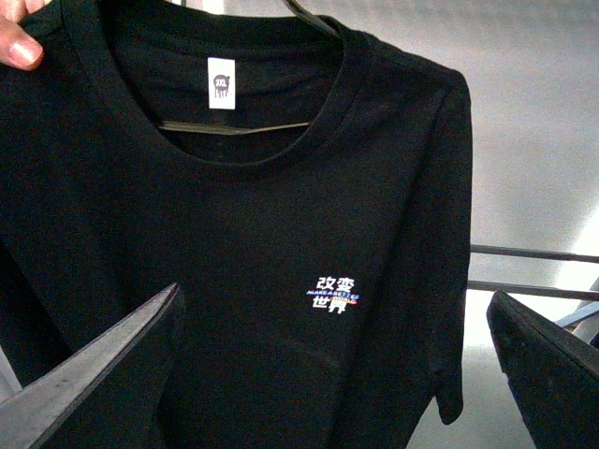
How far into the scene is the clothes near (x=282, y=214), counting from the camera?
30.0 cm
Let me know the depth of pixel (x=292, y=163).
27.8 cm
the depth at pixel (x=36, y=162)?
26.3 cm
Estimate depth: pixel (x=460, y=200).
31.3 cm
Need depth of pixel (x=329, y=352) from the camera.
38.5 cm
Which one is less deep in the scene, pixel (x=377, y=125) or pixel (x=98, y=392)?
pixel (x=98, y=392)
